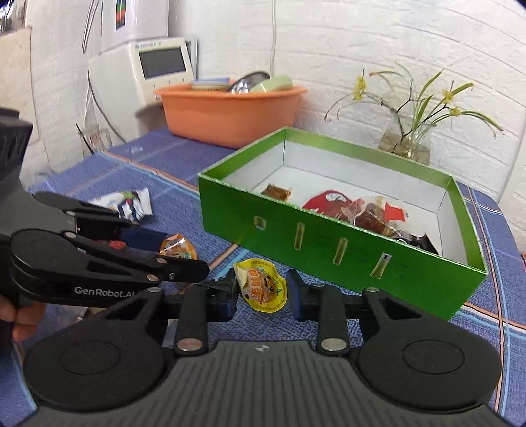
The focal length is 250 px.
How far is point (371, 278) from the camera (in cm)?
18.6
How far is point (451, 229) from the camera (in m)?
0.237
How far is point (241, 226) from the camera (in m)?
0.232
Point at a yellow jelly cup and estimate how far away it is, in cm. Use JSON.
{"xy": [263, 285], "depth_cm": 12.8}
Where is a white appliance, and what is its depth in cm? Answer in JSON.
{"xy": [157, 66], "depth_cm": 58.8}
